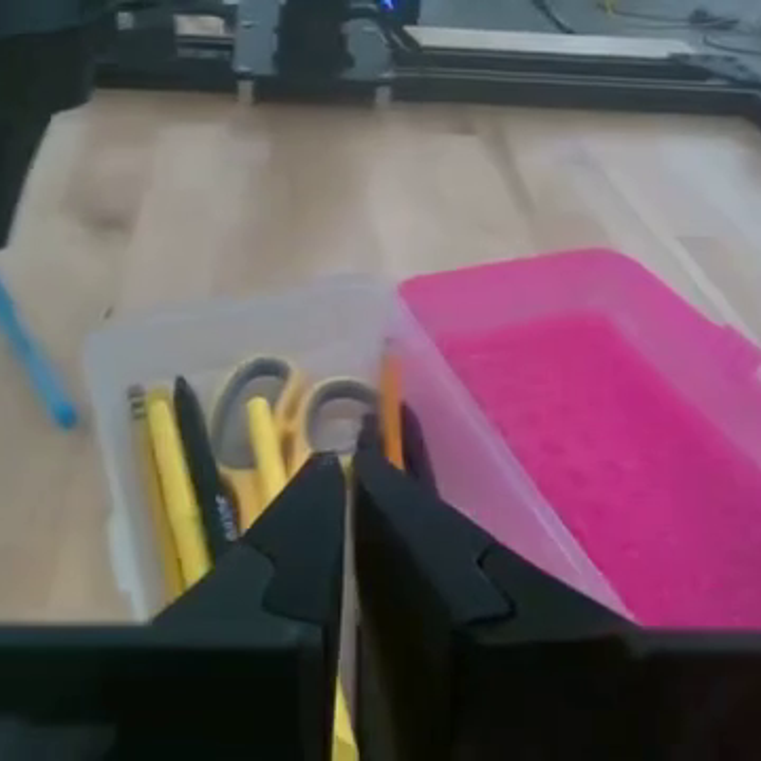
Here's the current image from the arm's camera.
1. With x increasing to the right across the image, is the x-coordinate of the yellow-handled scissors seen at (292, 409) less than that of the blue pen seen at (17, 341)?
No
2. If the robot shifts sideways to the camera's left, does it go away from or toward the blue pen seen at (17, 341)?
Toward
